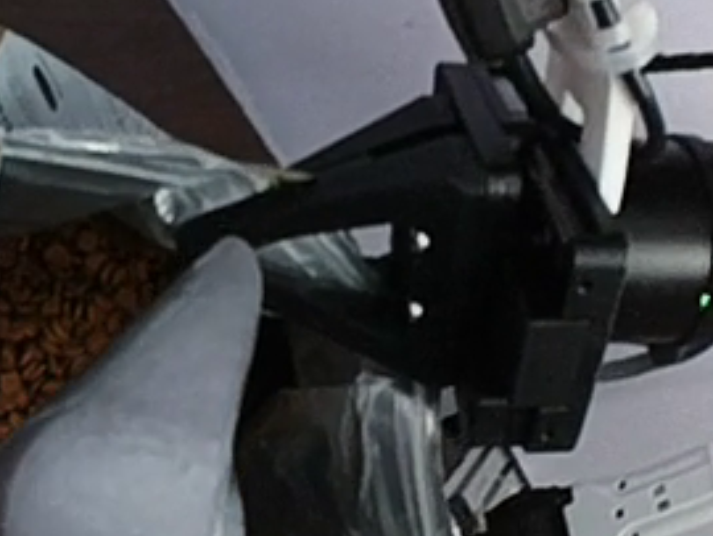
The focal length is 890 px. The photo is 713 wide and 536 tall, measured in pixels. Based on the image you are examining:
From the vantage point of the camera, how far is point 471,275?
0.216 metres

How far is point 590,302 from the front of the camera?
0.191m

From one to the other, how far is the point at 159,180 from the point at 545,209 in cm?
9.5

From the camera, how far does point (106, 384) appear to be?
4.23 inches

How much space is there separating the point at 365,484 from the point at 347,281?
59 mm

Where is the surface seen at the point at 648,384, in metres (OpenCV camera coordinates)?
(0.261, 0.100, 0.762)

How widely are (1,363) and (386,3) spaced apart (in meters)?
0.584

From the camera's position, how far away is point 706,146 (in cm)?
23.2

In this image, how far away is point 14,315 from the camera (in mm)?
254

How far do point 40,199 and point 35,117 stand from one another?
6.7cm

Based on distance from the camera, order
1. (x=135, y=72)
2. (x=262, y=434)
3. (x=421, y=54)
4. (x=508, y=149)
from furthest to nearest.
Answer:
(x=421, y=54)
(x=135, y=72)
(x=262, y=434)
(x=508, y=149)

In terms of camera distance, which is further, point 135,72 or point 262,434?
point 135,72

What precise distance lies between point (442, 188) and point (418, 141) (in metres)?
0.026

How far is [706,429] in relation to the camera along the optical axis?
0.750 metres

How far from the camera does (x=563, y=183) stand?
20.8cm

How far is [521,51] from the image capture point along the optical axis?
0.637ft

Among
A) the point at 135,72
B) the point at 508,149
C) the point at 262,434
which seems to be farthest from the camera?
the point at 135,72

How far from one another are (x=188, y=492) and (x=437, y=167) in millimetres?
127

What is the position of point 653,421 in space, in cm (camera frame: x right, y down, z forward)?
(27.1, 13.4, 76.9)

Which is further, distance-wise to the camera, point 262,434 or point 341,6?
point 341,6

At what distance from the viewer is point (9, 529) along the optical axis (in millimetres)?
92

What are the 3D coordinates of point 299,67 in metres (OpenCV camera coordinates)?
(-0.050, -0.185, 0.809)
